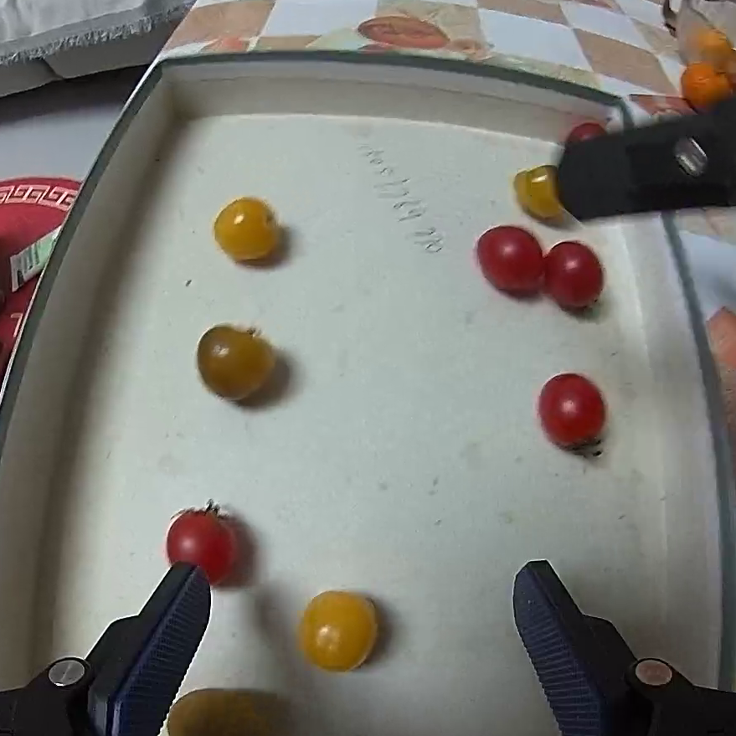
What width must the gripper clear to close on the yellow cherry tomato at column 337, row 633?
0.8 inches
